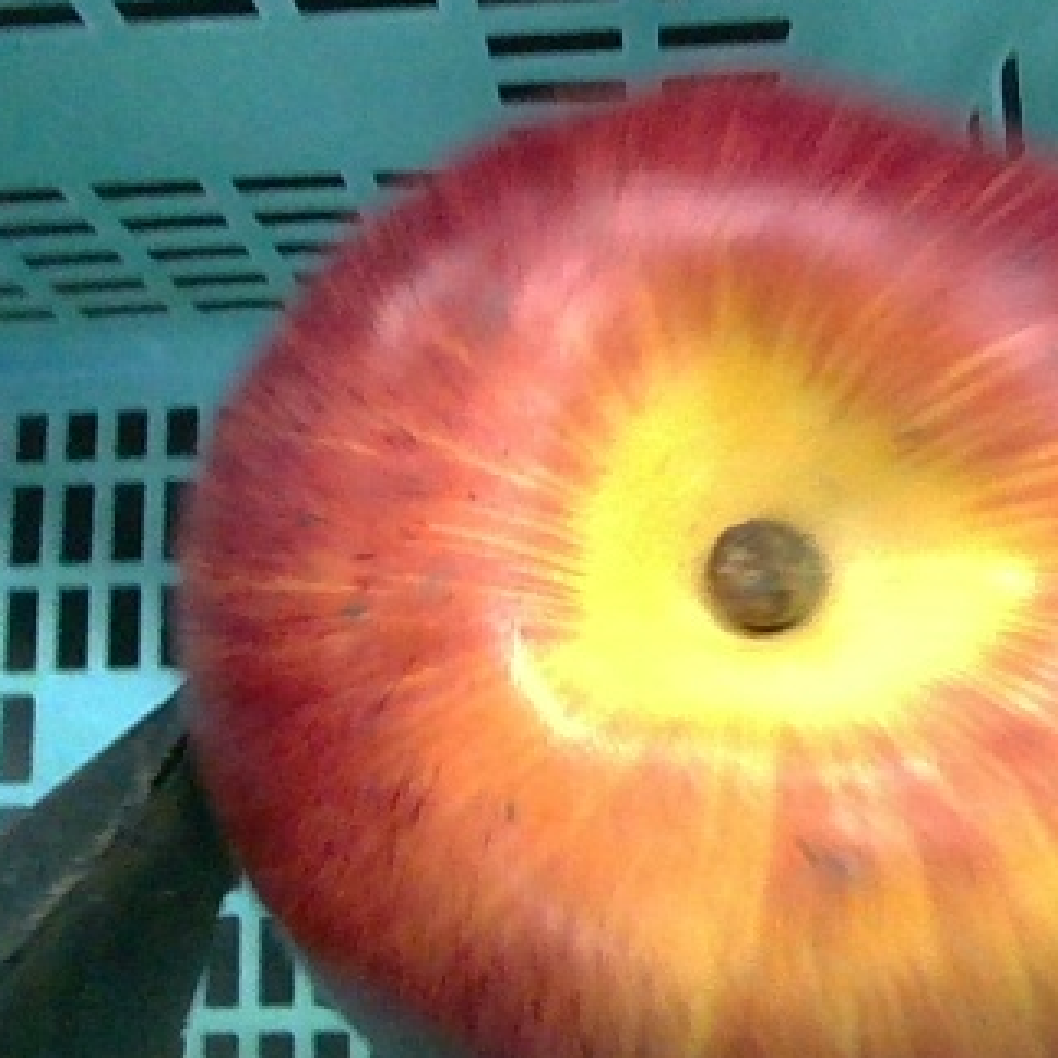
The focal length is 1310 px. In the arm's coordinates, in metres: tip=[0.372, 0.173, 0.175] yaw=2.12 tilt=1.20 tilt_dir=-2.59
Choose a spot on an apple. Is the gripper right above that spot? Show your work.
Apple: pixel (755, 623)
Going straight down, the gripper lands at: (741, 731)
Error right in the image: about -0.001 m
Error up in the image: about -0.008 m, after correcting for the viewing angle (in raw pixels, the point is above the landing spot)
Image right, in the arm's axes = (cos(yaw), sin(yaw)) = (cos(2.12), sin(2.12)) = (-0.522, 0.853)
Image up, in the arm's axes = (-sin(yaw), cos(yaw)) = (-0.853, -0.522)
Move = error right * image right + error up * image up = -0.001 * (-0.522, 0.853) + (-0.008) * (-0.853, -0.522) = (0.007, 0.003) m
Goal = tip + move = (0.372, 0.173) + (0.007, 0.003) = (0.379, 0.176) m
Length of the move = sqrt(0.007^2 + 0.003^2) = 0.008 m
Lined up (within 0.02 m)? 0.008 < 0.02, so yes
